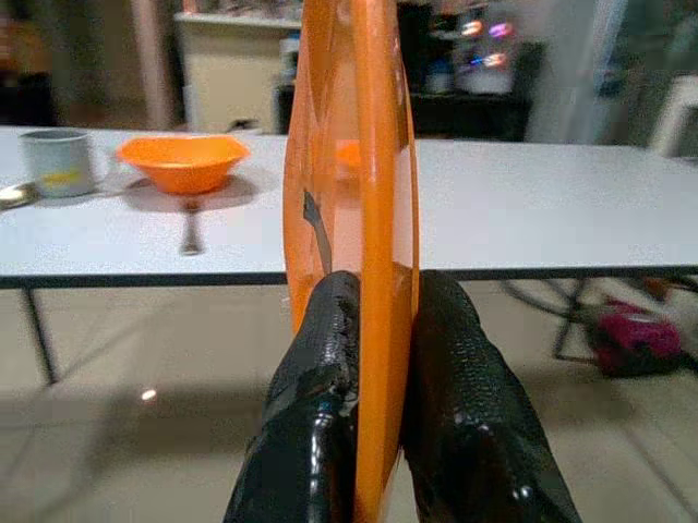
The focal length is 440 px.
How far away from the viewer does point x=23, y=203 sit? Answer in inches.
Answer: 21.4 in
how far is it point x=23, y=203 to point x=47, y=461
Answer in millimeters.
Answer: 666 mm
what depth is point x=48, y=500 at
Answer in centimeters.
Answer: 85.8 cm
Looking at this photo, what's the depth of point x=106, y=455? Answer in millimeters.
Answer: 940 mm
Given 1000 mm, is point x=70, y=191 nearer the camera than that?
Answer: yes
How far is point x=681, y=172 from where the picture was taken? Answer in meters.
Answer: 0.857 m
